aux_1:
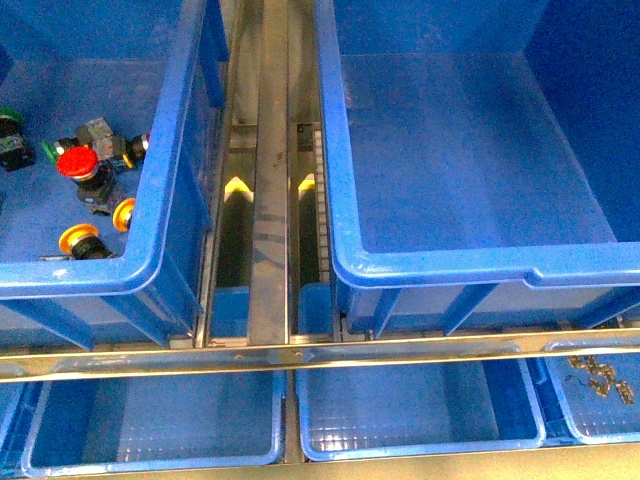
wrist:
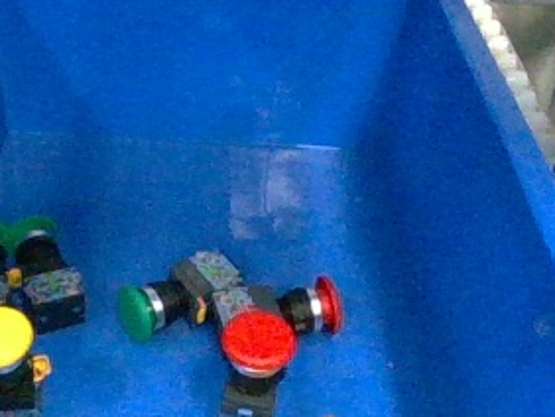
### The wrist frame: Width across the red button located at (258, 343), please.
0.04 metres

